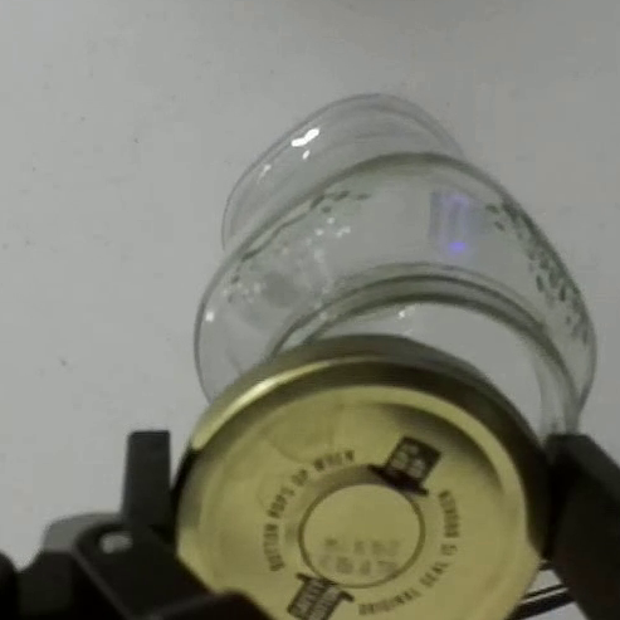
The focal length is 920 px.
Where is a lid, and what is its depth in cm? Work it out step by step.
Location: (364, 463)
Edges: (221, 395), (519, 599)
Size in the image = sqrt((519 - 221)^2 + (599 - 395)^2) = 361 px
Actual size ≈ 6.5 cm
Distance from the camera = focal length * actual size / size in the image = 920 * 6.5 / 361 = 16.6 cm
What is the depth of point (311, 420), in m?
0.158
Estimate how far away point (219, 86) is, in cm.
31.4
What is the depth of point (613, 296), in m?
0.327
